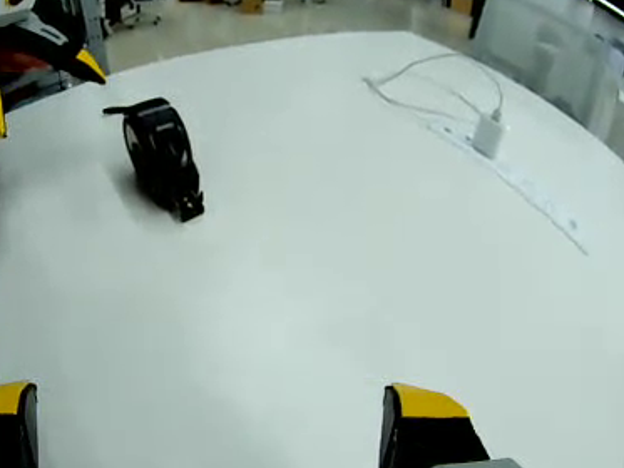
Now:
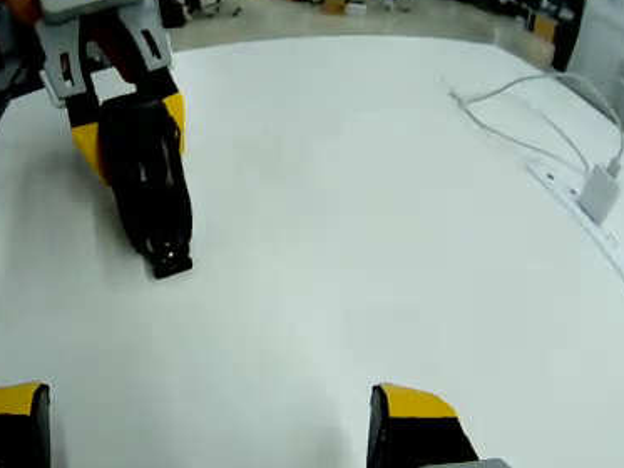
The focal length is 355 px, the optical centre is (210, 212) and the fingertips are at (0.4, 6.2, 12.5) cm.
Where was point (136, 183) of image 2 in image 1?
[167, 156]
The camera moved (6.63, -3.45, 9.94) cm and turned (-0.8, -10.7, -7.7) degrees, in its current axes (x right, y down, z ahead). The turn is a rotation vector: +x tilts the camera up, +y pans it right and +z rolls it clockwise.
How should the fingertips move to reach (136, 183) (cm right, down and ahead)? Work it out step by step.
Same point in image 1: (167, 156)
Lens distortion: small
Corrected for the turn = (167, 156) rotated by (0.8, 10.7, 7.7) degrees = (242, 150)
Parallax in x = 242 - 136 = 106 px
Pixels from centre = 242 - 210 = 32 px
Depth = (focal length · move right - pixels from centre · move ahead) / parallax = (355 · 6.63 - 32 · 9.94) / 106 = (2353.65 - 318.08) / 106 = 2035.57 / 106 = 19.2 cm
Right of the camera = (x - centre x) · depth / focal length = (136 - 210) · 19.2 / 355 = -4.0 cm
Down from the camera = (y - centre y) · depth / focal length = (183 - 212) · 19.2 / 355 = -1.6 cm
Offset = (right, down, depth) - fingertips = (-4.0, -1.6, 19.2) - (0.4, 6.2, 12.5) = (-4.4, -7.8, 6.7) cm
Would closing now pinch that exact spot? no
